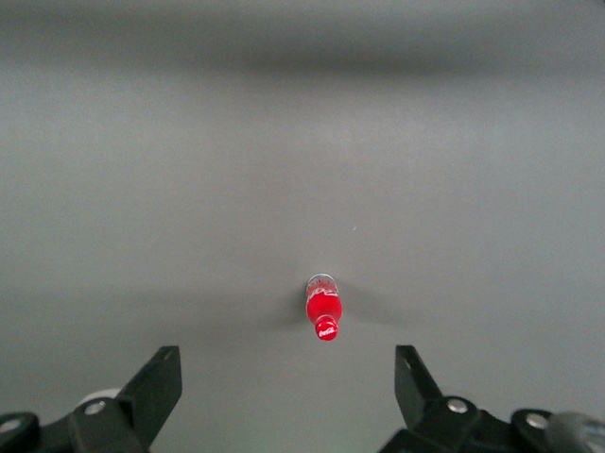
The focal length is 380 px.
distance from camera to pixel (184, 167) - 24 in
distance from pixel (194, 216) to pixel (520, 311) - 23 in
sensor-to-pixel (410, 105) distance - 24 in
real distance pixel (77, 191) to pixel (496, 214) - 27 in
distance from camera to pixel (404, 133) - 24 in
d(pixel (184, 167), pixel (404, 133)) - 14 in
